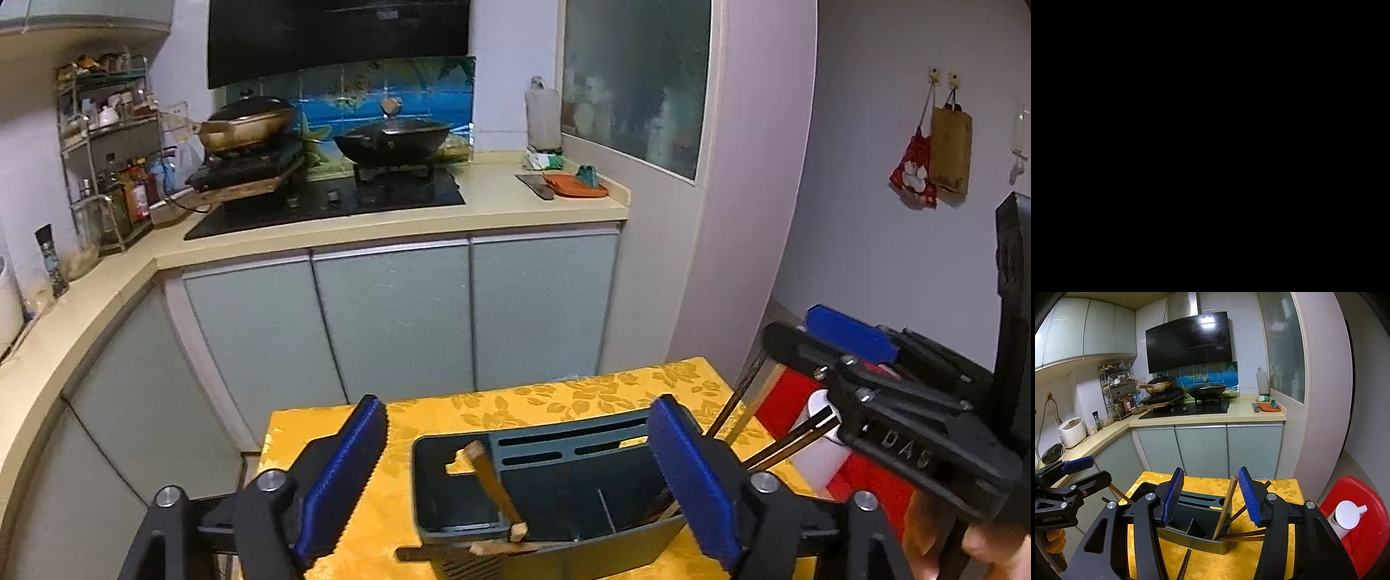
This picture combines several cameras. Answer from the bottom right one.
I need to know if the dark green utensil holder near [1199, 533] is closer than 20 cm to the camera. no
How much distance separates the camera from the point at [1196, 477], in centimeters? 52.4 cm
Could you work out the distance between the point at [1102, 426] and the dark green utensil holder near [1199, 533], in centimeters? 127.8 cm
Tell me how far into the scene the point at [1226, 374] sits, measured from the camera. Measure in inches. 48.9 in
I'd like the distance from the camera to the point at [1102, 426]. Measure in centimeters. 98.4 cm
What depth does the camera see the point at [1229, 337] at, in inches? 37.9 in
